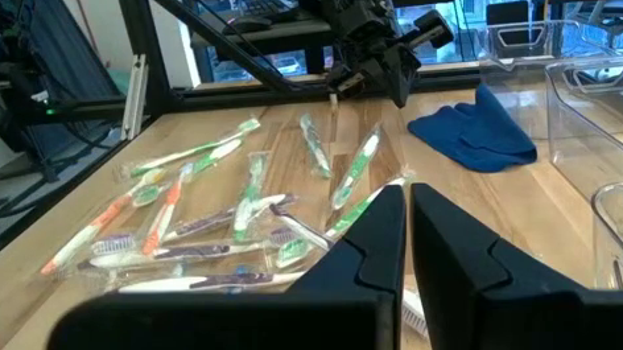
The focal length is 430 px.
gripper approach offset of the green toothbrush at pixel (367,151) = 39.9 cm
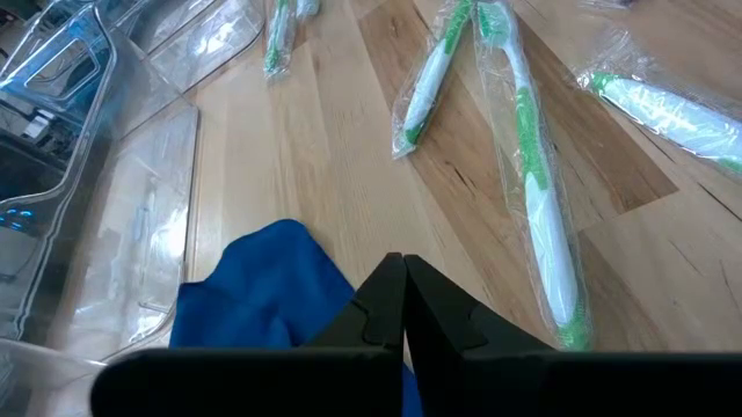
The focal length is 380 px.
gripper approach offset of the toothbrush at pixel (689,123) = 4.1 cm
